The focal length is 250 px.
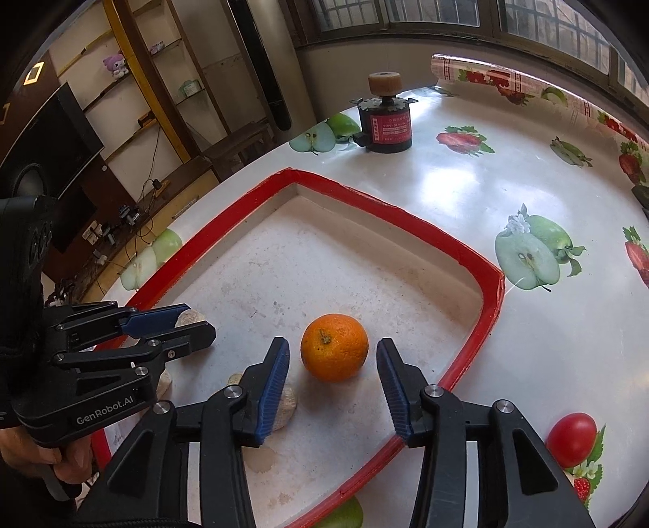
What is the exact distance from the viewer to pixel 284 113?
149.5 centimetres

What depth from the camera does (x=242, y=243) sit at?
8.33 inches

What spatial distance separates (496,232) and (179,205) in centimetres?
171.9

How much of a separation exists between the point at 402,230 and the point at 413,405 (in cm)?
11.9

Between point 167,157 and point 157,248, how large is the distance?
1.86 meters

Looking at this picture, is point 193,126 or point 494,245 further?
point 193,126

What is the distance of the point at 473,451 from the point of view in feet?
0.30

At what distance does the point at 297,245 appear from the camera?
0.634ft

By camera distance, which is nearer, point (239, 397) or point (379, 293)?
point (239, 397)

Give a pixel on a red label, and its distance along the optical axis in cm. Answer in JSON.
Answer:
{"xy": [385, 122], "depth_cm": 21.9}

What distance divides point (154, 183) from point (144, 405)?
1.85m

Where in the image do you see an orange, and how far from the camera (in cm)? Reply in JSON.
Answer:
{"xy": [334, 347], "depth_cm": 11.3}

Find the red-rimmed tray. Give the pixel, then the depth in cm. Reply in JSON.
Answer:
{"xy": [493, 293], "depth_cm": 11.5}

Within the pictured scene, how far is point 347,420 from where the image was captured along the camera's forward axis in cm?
11.9

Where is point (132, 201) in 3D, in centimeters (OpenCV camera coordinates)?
(-154.5, -60.7, 141.3)

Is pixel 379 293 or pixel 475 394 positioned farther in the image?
pixel 379 293

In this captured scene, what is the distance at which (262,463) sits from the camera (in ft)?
0.36

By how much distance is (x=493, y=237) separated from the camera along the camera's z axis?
161mm

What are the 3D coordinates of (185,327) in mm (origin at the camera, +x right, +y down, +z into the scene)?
(-92, 30, 137)

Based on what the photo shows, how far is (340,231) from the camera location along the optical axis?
0.19 meters

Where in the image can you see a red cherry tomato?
[572, 433]
